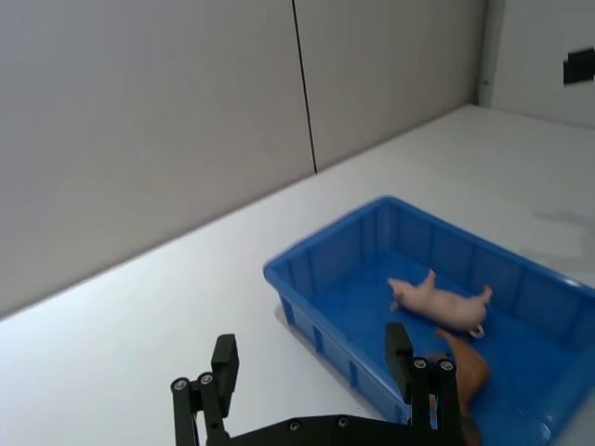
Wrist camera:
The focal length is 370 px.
Operator: From this vantage point, how far off is pixel (442, 54)?
Robot: 71.2 cm
Operator: How far back from the lens is pixel (578, 127)?
Robot: 65.1 cm
Operator: Camera-to-pixel (456, 66) range?
Robot: 74.7 cm
Operator: Pixel (296, 75): how much farther than pixel (419, 418)?
Robot: 41.0 cm
Operator: What's the difference between how far pixel (172, 180) is and how far pixel (433, 377) is from the camera?
Robot: 35.4 cm
Operator: Estimate how far pixel (172, 180) lies from pixel (442, 54) in the physical scene.
Robot: 56.8 cm
